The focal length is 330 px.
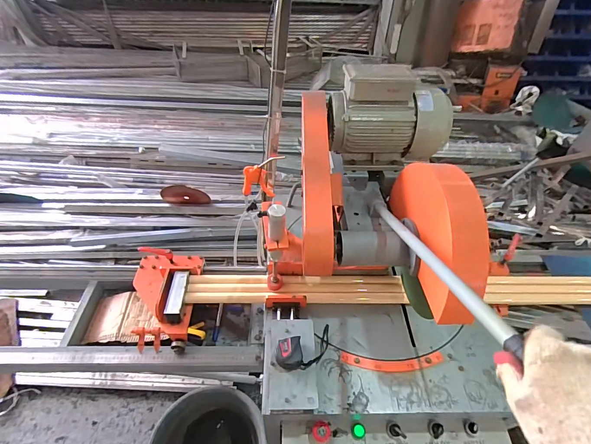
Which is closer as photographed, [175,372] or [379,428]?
[379,428]

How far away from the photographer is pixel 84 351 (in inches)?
33.67

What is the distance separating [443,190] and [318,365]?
1.597 feet

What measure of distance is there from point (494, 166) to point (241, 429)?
91.58 inches

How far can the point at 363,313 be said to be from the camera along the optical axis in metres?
0.886

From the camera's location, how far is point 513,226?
5.812ft

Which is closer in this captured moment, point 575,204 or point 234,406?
point 234,406

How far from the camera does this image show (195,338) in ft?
2.971

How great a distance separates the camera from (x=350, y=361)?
0.789 m

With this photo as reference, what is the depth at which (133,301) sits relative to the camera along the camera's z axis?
963 millimetres

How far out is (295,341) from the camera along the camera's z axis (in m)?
0.752

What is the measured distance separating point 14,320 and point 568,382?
2.132 meters

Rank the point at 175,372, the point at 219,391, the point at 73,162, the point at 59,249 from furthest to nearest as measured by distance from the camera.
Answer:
the point at 73,162, the point at 59,249, the point at 219,391, the point at 175,372

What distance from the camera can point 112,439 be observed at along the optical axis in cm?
128.7

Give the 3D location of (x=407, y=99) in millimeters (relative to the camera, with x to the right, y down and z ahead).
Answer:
(298, -324, 874)

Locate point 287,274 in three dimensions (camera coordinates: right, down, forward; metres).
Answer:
(-0.024, 0.146, 0.921)

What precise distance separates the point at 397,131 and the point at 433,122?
0.096 m

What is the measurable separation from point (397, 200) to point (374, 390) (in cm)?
47.3

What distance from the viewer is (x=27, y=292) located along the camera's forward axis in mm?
1727

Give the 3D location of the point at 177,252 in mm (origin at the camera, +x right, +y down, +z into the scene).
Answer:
(-671, 171, 1867)

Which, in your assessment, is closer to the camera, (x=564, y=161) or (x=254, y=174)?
(x=254, y=174)

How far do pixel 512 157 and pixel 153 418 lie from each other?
2701 mm

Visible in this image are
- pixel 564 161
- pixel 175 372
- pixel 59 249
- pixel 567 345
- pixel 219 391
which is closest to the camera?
pixel 567 345
